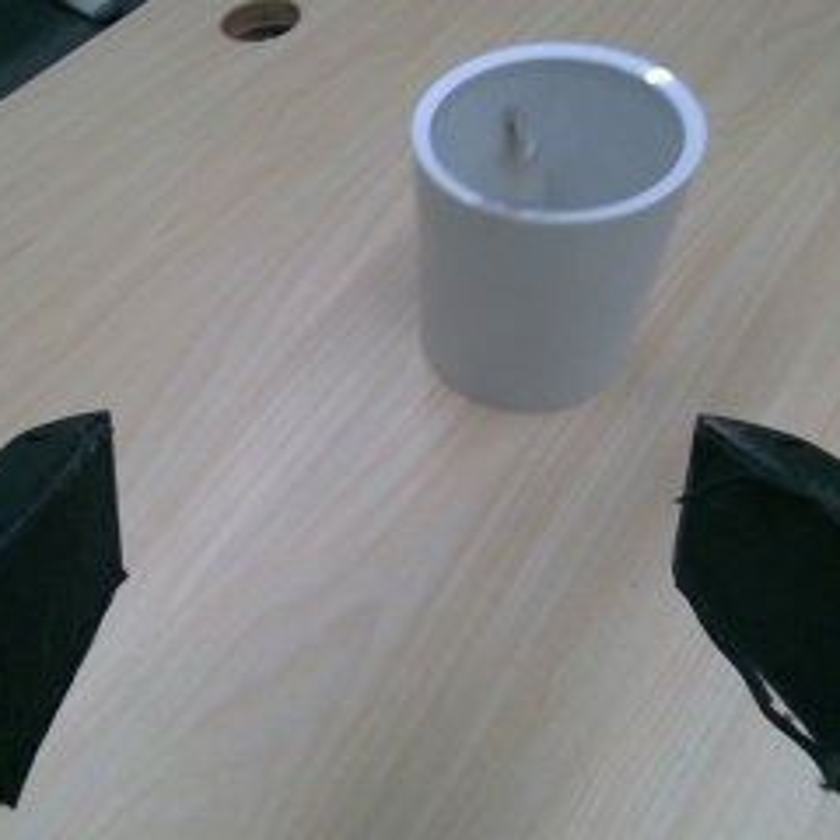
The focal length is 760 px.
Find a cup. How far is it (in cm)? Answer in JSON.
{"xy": [544, 264], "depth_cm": 22.2}
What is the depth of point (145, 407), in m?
0.308
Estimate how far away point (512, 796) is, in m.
0.217
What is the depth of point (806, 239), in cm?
31.7
